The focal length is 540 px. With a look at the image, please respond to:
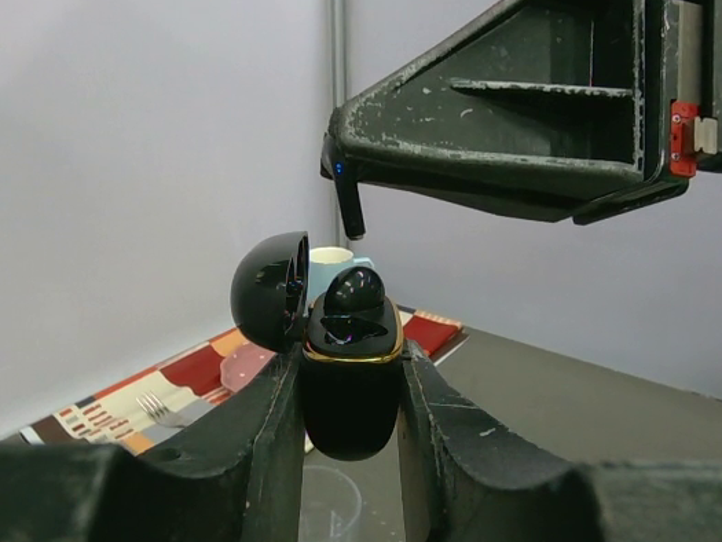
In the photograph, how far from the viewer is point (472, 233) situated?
0.914 metres

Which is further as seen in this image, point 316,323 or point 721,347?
point 721,347

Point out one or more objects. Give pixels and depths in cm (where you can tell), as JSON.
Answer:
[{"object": "black charging case", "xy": [349, 402], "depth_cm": 12.2}, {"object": "clear plastic cup", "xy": [325, 539]}]

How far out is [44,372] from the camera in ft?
2.222

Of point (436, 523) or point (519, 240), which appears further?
point (519, 240)

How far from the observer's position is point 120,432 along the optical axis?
0.630 meters

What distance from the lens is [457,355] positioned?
2.648 feet

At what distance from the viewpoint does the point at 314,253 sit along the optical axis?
0.911 metres

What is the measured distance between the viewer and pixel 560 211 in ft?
0.546

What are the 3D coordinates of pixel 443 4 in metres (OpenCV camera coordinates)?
(0.127, -0.411, 0.839)

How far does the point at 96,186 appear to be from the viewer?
68.9cm

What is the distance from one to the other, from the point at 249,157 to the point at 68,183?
0.973ft

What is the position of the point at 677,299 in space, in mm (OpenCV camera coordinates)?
(436, 39, 744)

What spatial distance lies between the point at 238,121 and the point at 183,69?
4.70 inches

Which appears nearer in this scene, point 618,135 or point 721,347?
point 618,135

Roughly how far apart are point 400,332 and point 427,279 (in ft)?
2.872

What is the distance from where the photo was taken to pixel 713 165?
0.173 m
